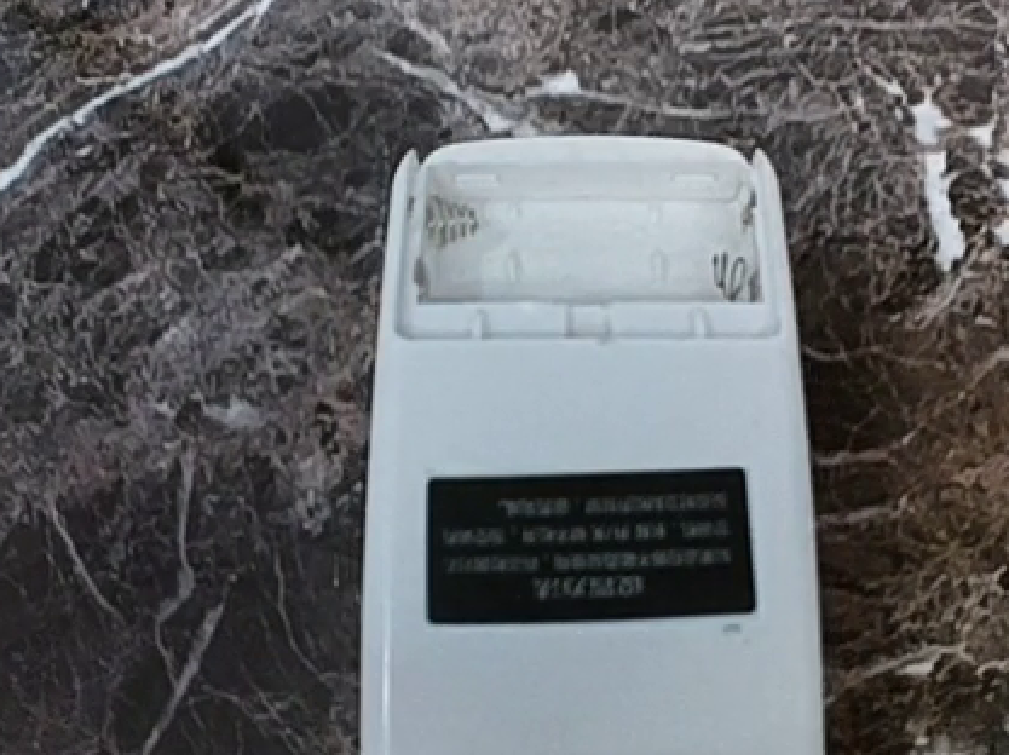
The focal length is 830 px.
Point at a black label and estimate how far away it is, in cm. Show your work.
Location: (562, 545)
Edges: (429, 553), (748, 542)
Span in the image = √((748 − 429)² + (553 − 542)²) = 319 px
True span ≈ 3.6 cm
Depth = focal length × true span / span in the image = 830 × 3.6 / 319 = 9.4 cm
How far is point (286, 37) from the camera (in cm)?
19.3
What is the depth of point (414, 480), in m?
0.094
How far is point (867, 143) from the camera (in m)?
0.156
